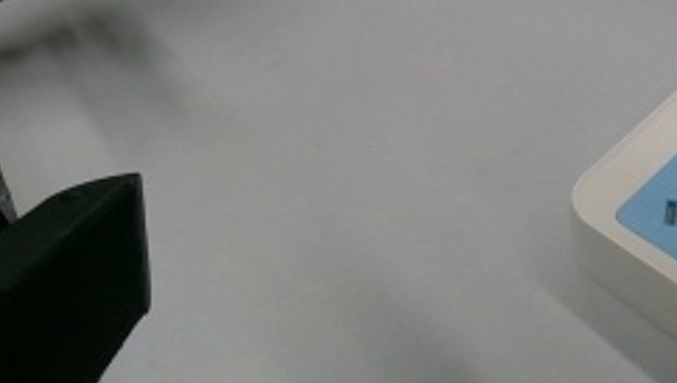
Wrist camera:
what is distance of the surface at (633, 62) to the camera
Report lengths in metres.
The z-distance from the camera to the surface at (633, 62) is 0.222 m.
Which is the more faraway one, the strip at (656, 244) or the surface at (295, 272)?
Comparing the surface at (295, 272) and the strip at (656, 244), the more distant object is the surface at (295, 272).
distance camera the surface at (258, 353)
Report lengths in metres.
The camera sees the surface at (258, 353) at a depth of 0.201 m.
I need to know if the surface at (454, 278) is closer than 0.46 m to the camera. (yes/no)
Yes.
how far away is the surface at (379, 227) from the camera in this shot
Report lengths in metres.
The distance from the camera to the surface at (379, 227) is 0.215 m.
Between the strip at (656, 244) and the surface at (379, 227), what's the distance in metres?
The strip at (656, 244) and the surface at (379, 227) sit about 0.094 m from each other.
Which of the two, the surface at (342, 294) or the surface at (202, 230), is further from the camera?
Between the surface at (342, 294) and the surface at (202, 230), the object deeper in the scene is the surface at (202, 230).
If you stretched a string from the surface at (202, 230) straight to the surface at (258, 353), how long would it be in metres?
The estimated distance from the surface at (258, 353) to the surface at (202, 230) is 0.062 m.
